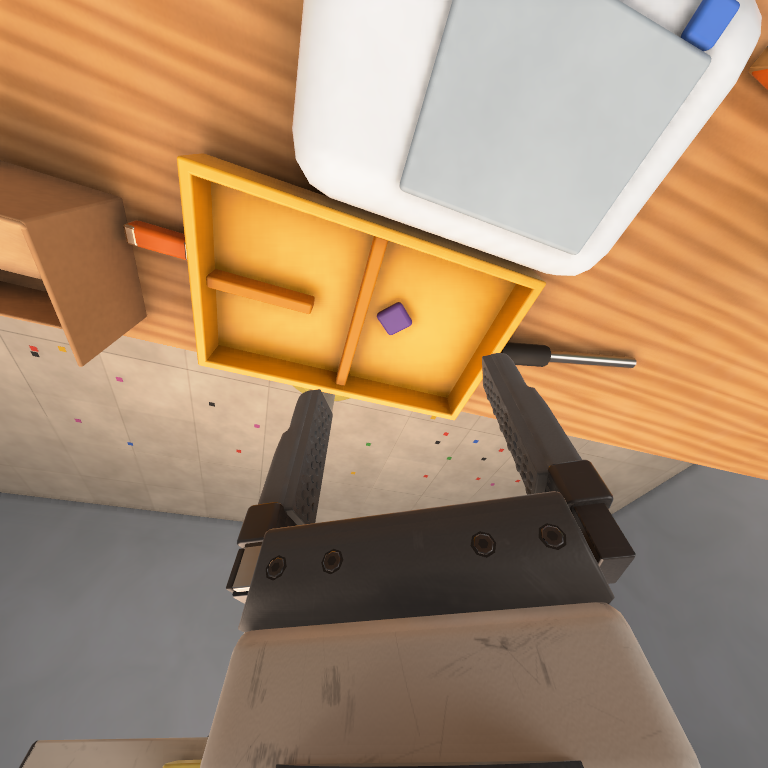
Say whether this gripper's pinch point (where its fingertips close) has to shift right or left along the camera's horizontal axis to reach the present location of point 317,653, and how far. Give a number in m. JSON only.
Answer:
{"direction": "left", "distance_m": 0.019}

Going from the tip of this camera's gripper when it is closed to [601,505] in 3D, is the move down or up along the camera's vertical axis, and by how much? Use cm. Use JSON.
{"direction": "down", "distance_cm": 2.7}

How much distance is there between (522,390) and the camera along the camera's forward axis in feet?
0.327

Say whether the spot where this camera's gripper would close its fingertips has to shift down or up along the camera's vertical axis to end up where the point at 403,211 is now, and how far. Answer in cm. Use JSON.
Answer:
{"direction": "up", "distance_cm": 10.7}

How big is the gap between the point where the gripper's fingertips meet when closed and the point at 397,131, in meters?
0.132

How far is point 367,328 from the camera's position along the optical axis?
280 mm

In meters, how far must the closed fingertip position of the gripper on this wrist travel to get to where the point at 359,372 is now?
0.186

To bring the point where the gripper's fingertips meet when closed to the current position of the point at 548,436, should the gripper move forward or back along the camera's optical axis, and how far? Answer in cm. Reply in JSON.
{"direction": "back", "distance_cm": 4.6}

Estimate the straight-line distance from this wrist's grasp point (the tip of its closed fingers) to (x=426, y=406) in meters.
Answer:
0.190

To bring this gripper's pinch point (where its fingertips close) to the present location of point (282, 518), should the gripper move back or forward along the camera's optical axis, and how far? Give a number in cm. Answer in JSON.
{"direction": "back", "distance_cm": 4.4}

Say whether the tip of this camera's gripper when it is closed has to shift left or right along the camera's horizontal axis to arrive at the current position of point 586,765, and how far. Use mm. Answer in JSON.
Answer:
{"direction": "right", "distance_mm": 17}

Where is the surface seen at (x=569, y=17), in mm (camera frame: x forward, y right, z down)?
(124, 78, -154)

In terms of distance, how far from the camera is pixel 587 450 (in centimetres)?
158.8

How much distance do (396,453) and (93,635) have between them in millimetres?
1728

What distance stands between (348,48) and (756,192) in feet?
1.004

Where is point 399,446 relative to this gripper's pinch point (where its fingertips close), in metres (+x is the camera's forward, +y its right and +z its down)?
(1.412, 0.073, 0.323)

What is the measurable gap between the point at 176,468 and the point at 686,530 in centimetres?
284.0

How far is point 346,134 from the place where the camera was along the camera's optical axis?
0.152 m

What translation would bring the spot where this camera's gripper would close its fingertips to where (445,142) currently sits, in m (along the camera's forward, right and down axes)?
(0.020, 0.023, -0.123)

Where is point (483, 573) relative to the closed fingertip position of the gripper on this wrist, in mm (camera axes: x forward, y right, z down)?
(-75, 11, 34)
